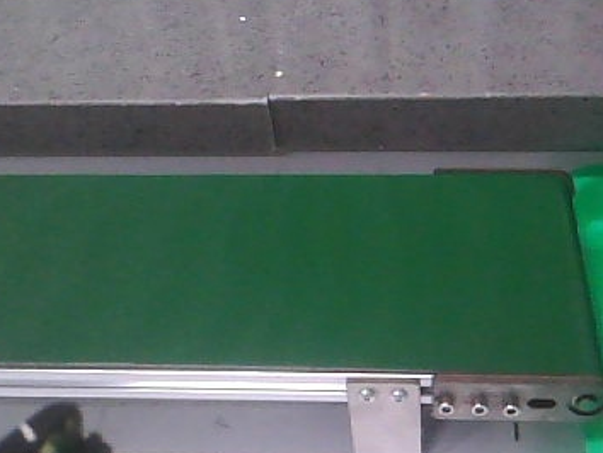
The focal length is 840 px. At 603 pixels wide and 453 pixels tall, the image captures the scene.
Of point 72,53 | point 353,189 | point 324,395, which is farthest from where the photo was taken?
point 72,53

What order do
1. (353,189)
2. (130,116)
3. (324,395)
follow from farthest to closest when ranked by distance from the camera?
1. (130,116)
2. (353,189)
3. (324,395)

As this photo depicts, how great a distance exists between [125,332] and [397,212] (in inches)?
6.16

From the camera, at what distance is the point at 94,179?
19.98 inches

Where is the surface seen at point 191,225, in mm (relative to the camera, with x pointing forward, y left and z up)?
(466, 60, 0)

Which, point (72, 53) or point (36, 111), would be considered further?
point (72, 53)

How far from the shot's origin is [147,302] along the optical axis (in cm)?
42.6

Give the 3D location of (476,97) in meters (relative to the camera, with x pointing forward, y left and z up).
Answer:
(0.500, -0.105, 0.078)

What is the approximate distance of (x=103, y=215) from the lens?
48.2 cm

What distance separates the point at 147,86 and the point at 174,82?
1.7 cm

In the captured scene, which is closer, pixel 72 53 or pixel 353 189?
pixel 353 189

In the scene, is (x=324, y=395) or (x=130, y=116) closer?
(x=324, y=395)

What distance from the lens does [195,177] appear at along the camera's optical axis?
499 millimetres

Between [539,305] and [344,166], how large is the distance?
7.47 inches

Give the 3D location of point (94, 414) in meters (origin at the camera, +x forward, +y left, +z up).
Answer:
(0.465, 0.112, -0.102)

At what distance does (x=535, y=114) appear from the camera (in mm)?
501

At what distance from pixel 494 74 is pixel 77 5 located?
32.8 centimetres

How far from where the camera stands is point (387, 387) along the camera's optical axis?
1.233ft

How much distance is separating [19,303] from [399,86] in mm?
252

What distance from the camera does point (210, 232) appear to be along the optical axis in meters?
0.461

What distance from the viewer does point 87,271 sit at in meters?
0.448

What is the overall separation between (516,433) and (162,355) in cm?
18.3

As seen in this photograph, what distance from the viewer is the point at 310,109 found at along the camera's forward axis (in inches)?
20.54
